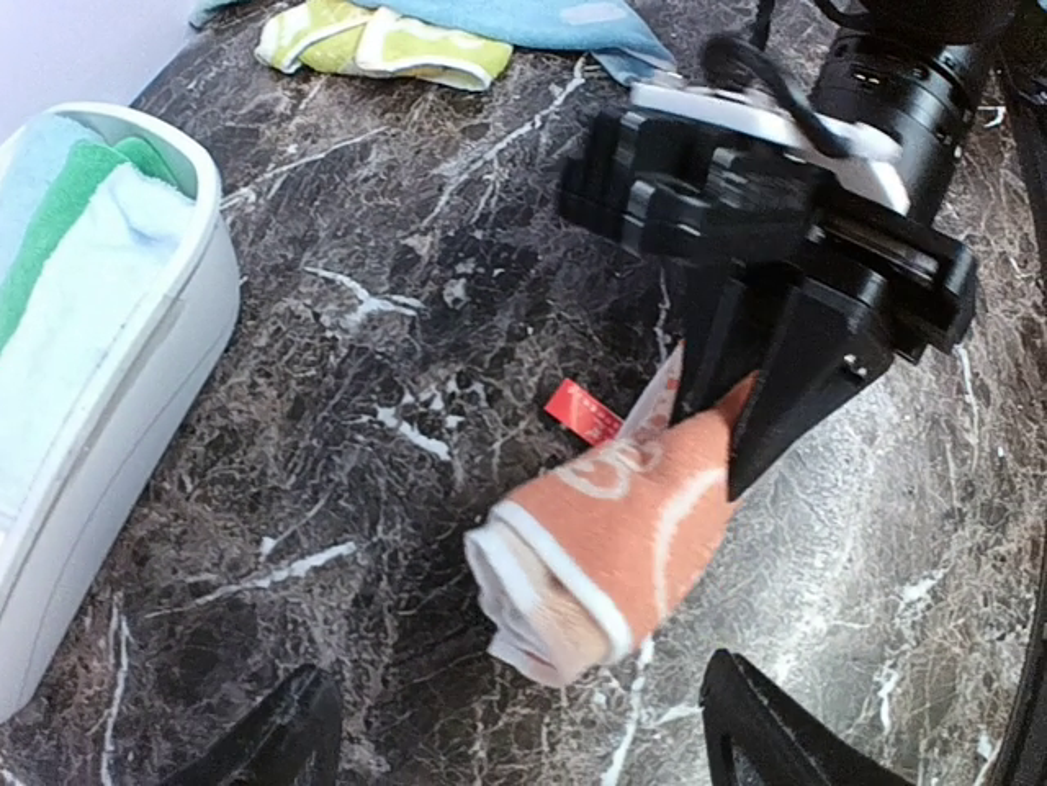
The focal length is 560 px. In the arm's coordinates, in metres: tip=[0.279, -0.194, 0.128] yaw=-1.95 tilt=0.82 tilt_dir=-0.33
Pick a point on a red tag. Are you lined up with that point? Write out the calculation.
Red tag: pixel (573, 405)
Where the gripper would land if it went straight down: (534, 665)
Error right in the picture ~ 0.017 m
Error up in the picture ~ 0.098 m
Picture right, in the arm's axes = (cos(yaw), sin(yaw)) = (cos(-1.95), sin(-1.95)) = (-0.370, -0.929)
Picture up, in the arm's axes = (-sin(yaw), cos(yaw)) = (0.929, -0.370)
Move = error right * picture right + error up * picture up = 0.017 * (-0.370, -0.929) + 0.098 * (0.929, -0.370) = (0.085, -0.052) m
Target = tip + move = (0.279, -0.194) + (0.085, -0.052) = (0.364, -0.246) m
Length of the move = sqrt(0.085**2 + (-0.052)**2) = 0.100 m
Lined up (within 0.02 m)? 0.100 >= 0.02, so no
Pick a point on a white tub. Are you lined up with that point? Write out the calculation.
White tub: pixel (148, 383)
Where the gripper would land if it went straight down: (534, 665)
Error right in the picture ~ -0.154 m
Error up in the picture ~ 0.096 m
Picture right, in the arm's axes = (cos(yaw), sin(yaw)) = (cos(-1.95), sin(-1.95)) = (-0.370, -0.929)
Picture up, in the arm's axes = (-sin(yaw), cos(yaw)) = (0.929, -0.370)
Move = error right * picture right + error up * picture up = -0.154 * (-0.370, -0.929) + 0.096 * (0.929, -0.370) = (0.146, 0.108) m
Target = tip + move = (0.279, -0.194) + (0.146, 0.108) = (0.425, -0.086) m
Length of the move = sqrt(0.146**2 + 0.108**2) = 0.182 m
Lined up (within 0.02 m)? 0.182 >= 0.02, so no
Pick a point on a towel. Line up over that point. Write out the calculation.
Towel: pixel (332, 36)
Where the gripper would land if it went straight down: (534, 665)
Error right in the picture ~ -0.128 m
Error up in the picture ~ 0.369 m
Picture right, in the arm's axes = (cos(yaw), sin(yaw)) = (cos(-1.95), sin(-1.95)) = (-0.370, -0.929)
Picture up, in the arm's axes = (-sin(yaw), cos(yaw)) = (0.929, -0.370)
Move = error right * picture right + error up * picture up = -0.128 * (-0.370, -0.929) + 0.369 * (0.929, -0.370) = (0.390, -0.018) m
Target = tip + move = (0.279, -0.194) + (0.390, -0.018) = (0.669, -0.212) m
Length of the move = sqrt(0.390**2 + (-0.018)**2) = 0.390 m
Lined up to begin with (within 0.02 m)? 0.390 >= 0.02, so no
